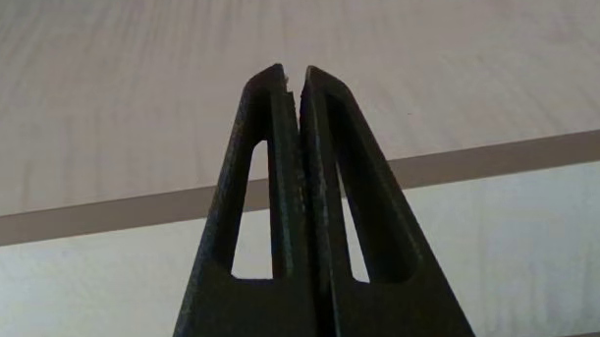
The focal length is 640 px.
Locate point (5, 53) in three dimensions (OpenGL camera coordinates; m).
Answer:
(-0.196, 0.076, -0.405)

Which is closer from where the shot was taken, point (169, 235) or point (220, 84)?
point (169, 235)

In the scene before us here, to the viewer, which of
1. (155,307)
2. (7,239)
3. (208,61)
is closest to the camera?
(7,239)

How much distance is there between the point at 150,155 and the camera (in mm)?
318

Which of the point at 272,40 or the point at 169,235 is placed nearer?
the point at 169,235

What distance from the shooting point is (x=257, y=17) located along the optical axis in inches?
16.03

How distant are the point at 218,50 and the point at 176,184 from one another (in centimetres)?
11.5

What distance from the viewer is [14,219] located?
0.295 m

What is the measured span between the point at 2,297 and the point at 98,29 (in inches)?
7.45

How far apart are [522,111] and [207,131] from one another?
0.154 metres

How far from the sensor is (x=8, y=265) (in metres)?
0.299

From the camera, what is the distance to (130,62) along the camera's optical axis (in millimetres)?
384

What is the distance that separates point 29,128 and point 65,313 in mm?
103

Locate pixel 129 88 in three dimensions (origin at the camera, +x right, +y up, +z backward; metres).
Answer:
(-0.099, 0.046, -0.362)

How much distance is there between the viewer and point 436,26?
37.9 centimetres

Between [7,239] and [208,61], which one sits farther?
[208,61]

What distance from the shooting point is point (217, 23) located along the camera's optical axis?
0.408 metres

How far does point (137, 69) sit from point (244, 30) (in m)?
0.071

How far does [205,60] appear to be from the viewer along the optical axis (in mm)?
376

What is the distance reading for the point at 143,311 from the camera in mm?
332

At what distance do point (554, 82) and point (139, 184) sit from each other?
21.2cm

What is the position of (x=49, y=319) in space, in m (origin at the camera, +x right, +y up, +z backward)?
(-0.130, -0.078, -0.328)

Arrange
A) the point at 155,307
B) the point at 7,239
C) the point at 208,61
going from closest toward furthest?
the point at 7,239 < the point at 155,307 < the point at 208,61
